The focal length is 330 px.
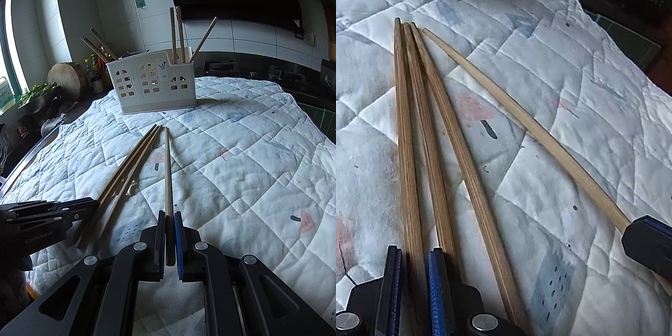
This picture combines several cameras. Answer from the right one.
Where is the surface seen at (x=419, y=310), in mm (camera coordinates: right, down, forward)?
(-29, 52, 108)

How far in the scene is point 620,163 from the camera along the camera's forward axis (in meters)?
0.248

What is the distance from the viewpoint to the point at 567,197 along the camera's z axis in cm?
19.0

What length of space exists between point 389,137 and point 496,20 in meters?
0.221

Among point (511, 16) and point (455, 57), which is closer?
point (455, 57)

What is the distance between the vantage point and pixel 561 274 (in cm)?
15.2

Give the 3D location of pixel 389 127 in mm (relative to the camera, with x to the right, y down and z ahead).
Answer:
(-57, -21, 157)

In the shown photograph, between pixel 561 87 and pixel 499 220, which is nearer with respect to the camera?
pixel 499 220

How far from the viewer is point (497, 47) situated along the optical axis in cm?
27.1

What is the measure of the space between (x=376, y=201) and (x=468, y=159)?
0.053 m

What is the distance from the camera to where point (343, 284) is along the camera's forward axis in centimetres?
10.3

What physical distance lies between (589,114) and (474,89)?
0.110 metres

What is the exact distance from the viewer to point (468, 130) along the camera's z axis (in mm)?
183

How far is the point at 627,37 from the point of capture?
1.001 m

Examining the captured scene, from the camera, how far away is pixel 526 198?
17.4 cm

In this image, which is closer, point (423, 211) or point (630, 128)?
point (423, 211)

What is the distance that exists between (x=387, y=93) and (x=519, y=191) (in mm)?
90

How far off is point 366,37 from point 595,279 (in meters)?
0.206

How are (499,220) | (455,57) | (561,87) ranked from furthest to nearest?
(561,87) > (455,57) > (499,220)

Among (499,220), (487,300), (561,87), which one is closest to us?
(487,300)

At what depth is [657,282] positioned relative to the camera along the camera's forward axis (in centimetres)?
18.6

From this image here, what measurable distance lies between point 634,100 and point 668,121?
53 millimetres

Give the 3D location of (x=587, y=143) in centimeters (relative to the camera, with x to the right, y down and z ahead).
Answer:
(6.3, -1.8, 23.9)
